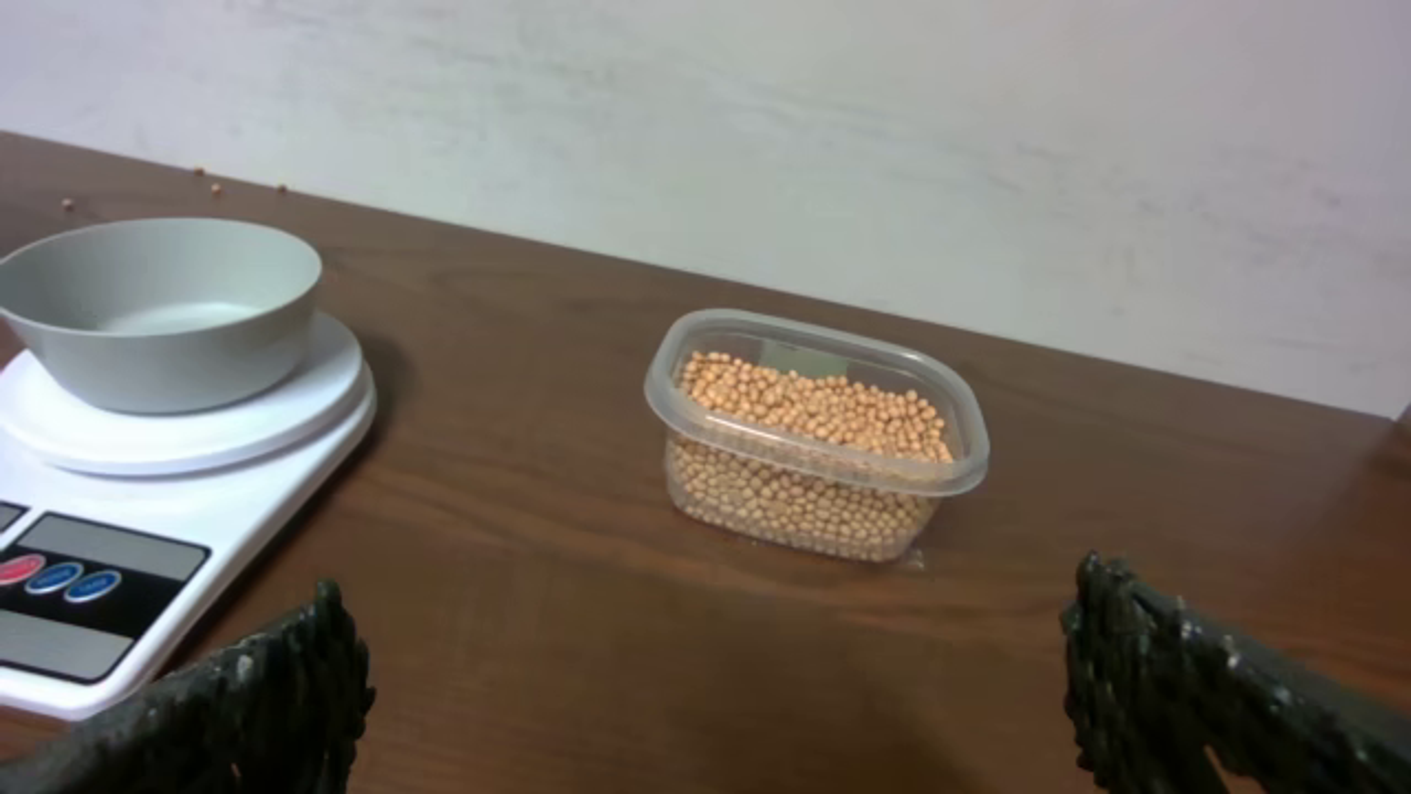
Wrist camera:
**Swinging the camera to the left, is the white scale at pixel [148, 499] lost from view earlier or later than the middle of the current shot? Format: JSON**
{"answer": "later"}

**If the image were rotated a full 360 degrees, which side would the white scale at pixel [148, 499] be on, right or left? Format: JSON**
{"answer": "left"}

